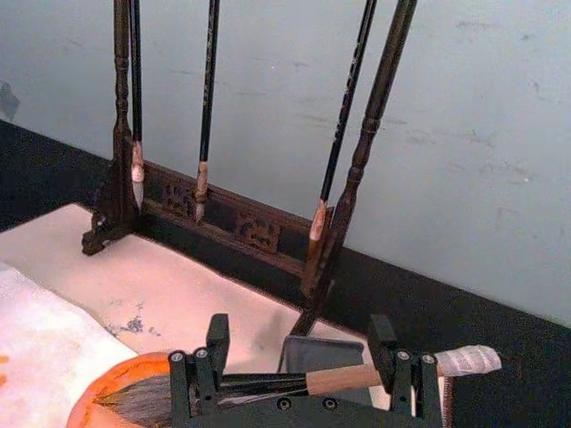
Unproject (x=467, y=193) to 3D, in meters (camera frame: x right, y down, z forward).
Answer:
(0.215, -0.025, 0.407)

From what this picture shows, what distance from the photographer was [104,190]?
38.3 cm

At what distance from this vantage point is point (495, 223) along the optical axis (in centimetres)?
40.7

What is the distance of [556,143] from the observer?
1.158ft

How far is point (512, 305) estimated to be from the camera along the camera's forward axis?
43.5 cm

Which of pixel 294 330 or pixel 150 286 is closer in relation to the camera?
pixel 294 330

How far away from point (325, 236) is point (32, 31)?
65.1 cm

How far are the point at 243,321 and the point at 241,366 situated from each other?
0.05 metres

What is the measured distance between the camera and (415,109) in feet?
1.30

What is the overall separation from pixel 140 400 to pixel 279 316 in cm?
15.6

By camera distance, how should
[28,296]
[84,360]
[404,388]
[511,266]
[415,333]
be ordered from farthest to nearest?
[511,266], [415,333], [28,296], [84,360], [404,388]

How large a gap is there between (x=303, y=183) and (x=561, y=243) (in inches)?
12.18

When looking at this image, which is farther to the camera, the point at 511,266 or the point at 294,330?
the point at 511,266

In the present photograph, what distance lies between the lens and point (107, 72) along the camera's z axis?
0.57 meters

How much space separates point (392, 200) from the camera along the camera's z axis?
44.9cm

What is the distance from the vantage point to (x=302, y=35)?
0.42 meters

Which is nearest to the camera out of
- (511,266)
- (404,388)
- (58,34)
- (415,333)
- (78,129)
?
(404,388)

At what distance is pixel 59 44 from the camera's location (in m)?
0.59

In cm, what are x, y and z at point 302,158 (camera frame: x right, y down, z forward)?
(2.6, -7.6, 47.9)

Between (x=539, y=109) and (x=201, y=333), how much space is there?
39.6 cm

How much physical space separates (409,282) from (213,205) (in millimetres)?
264

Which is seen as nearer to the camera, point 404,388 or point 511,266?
point 404,388

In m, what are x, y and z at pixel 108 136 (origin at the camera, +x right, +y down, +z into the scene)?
(-0.313, -0.139, 0.624)
